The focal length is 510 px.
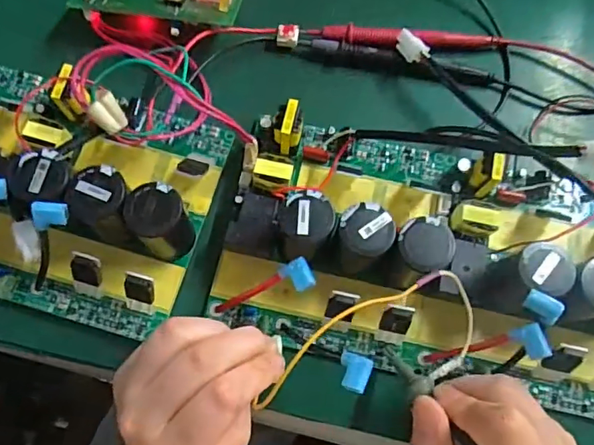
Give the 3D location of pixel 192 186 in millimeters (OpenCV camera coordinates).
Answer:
(-64, -22, 313)

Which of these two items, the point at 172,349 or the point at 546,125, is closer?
the point at 172,349

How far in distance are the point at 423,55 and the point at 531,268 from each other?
0.155m

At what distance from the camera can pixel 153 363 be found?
0.243m

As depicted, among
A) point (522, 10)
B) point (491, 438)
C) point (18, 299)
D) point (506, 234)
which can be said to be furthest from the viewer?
point (522, 10)

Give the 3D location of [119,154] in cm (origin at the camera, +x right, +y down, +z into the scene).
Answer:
(-11.1, -4.3, 31.4)

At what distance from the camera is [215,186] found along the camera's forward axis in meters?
0.315

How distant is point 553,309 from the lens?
24.5cm

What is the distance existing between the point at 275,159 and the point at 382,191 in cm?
7.1

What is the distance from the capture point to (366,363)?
0.242 metres

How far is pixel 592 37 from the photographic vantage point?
0.375m

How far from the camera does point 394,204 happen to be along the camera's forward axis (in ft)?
1.037

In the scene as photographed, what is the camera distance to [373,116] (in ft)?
1.114

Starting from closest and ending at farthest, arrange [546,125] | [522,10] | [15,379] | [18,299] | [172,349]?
1. [172,349]
2. [18,299]
3. [546,125]
4. [522,10]
5. [15,379]

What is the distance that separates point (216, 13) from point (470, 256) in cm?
22.0

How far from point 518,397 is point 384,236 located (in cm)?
9.6

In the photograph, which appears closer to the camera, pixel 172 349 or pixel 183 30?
pixel 172 349

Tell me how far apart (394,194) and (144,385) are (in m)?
0.181

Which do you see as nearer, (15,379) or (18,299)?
(18,299)

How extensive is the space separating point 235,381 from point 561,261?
17.0 centimetres

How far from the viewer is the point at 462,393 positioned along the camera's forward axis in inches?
9.58

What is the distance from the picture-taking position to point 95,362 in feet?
0.971

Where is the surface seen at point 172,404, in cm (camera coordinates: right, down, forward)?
(-5.7, 8.4, 23.2)
